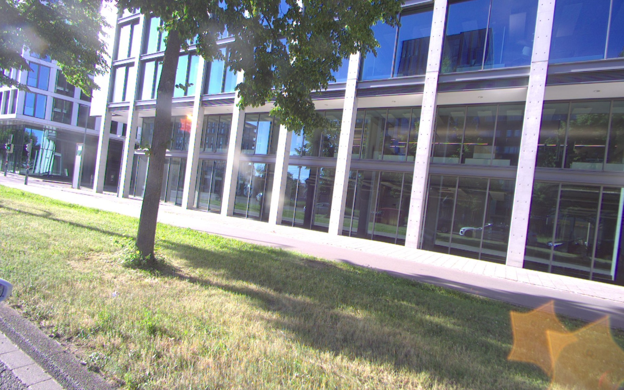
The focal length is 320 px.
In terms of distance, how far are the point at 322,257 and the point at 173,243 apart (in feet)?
12.8

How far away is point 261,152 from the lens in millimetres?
21224

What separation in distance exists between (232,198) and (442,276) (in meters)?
13.9

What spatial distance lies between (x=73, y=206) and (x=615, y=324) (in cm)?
1888

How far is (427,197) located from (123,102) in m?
25.0

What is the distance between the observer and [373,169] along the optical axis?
1652 centimetres

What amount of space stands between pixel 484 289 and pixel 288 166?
1217 cm

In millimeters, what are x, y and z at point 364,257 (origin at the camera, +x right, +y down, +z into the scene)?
(1628, 1645, 10221)

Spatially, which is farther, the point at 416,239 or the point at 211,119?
the point at 211,119

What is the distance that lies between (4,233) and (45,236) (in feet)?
2.06

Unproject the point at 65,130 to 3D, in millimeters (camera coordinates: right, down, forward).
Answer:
(-32099, -9151, 41545)

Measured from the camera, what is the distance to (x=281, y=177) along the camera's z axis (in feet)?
56.9

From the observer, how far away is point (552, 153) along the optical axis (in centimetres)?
2277

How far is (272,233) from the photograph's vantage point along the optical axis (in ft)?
44.9

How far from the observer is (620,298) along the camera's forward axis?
8.37 metres

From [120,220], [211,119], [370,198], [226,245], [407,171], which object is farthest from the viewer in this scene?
[211,119]

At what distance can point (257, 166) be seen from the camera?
68.9 ft

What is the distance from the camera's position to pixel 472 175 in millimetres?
14151

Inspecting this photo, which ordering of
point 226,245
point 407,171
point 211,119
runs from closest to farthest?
1. point 226,245
2. point 407,171
3. point 211,119

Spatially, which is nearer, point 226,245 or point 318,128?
point 318,128

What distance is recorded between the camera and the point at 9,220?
7.92 metres

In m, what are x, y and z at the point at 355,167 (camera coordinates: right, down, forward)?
(2.25, -1.83, 17.07)

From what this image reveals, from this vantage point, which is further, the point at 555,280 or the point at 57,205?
the point at 57,205
